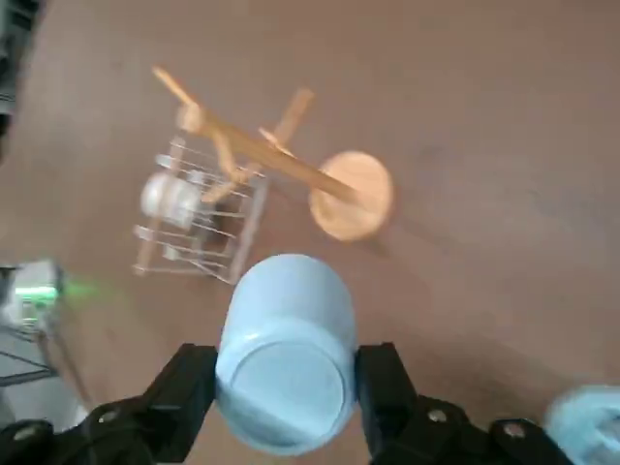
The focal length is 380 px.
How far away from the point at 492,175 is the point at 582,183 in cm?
10.5

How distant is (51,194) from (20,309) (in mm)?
392

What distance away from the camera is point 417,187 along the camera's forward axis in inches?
22.77

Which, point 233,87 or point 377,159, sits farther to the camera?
point 233,87

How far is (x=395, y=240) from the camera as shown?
0.59m

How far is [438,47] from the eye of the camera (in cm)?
58.4

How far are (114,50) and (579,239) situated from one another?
1282 mm

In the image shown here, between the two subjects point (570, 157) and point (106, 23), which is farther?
point (106, 23)

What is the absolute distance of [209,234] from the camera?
31.82 inches

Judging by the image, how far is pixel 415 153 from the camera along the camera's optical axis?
1.924 feet

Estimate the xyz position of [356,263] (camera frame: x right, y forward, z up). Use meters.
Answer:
(0.071, 0.619, -0.044)

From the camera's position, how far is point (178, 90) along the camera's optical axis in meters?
0.39

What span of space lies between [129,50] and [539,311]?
3.961 feet

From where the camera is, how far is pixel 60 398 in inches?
85.39

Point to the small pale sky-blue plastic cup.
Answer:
(285, 363)

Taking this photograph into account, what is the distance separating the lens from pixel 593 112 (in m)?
0.47

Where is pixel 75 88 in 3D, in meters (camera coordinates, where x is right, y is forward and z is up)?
(-0.799, 1.246, 0.497)

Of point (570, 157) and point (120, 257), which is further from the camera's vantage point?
point (120, 257)
